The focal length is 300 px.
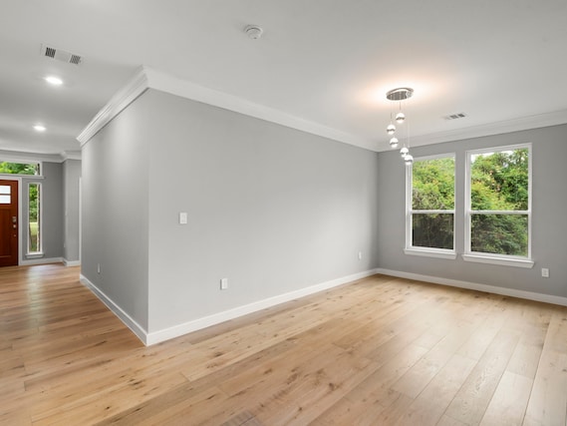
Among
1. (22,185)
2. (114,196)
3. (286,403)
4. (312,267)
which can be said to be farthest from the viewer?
(22,185)

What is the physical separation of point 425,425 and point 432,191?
449cm

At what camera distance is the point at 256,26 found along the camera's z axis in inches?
88.9

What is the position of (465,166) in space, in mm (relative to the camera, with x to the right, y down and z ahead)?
(3086, -792, 5052)

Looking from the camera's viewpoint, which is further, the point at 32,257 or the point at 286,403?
the point at 32,257

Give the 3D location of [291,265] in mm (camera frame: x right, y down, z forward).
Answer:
(121, 776, 4425)

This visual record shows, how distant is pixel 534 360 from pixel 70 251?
8652 millimetres

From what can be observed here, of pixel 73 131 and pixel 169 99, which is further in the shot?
pixel 73 131

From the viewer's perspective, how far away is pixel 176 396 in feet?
7.04

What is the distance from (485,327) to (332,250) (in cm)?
238

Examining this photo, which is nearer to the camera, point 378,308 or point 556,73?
point 556,73

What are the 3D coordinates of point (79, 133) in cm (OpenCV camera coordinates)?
(-364, -142, 542)

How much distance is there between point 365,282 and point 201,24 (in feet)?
15.2

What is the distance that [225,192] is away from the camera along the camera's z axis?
3.60 metres

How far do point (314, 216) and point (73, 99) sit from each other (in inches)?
141

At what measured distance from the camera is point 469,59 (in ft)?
8.97

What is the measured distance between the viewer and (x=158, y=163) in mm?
3063

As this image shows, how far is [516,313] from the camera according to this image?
12.6 ft

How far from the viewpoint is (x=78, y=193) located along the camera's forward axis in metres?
7.48

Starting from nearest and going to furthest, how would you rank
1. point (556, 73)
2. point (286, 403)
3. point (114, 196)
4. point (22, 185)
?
point (286, 403), point (556, 73), point (114, 196), point (22, 185)

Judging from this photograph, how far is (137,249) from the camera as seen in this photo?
127 inches

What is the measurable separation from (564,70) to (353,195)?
10.6 feet

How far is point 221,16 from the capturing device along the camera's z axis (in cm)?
216
